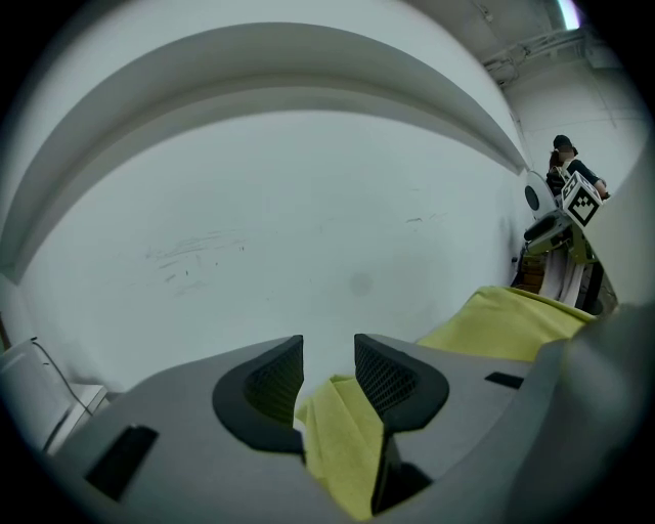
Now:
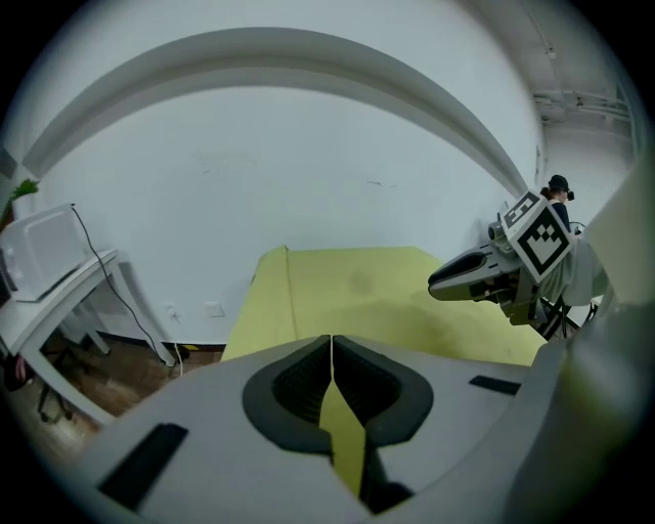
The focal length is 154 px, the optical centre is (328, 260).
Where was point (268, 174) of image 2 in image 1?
[269, 257]
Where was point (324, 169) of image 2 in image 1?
[353, 223]
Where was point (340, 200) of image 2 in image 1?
[383, 260]
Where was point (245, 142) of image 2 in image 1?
[216, 215]
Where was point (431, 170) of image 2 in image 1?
[458, 180]
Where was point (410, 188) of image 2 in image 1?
[449, 211]
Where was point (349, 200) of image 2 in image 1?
[394, 255]
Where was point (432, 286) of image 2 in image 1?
moved
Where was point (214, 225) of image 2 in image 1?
[211, 352]
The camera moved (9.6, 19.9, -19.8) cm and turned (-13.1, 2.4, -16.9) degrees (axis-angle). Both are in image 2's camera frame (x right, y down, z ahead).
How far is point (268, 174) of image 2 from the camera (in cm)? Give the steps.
Same point in image 1: (269, 257)
Lens distortion: too large to triangulate
Depth: about 49.9 cm
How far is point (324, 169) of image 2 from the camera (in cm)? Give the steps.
Same point in image 1: (353, 223)
Lens distortion: too large to triangulate
Depth: about 54.4 cm
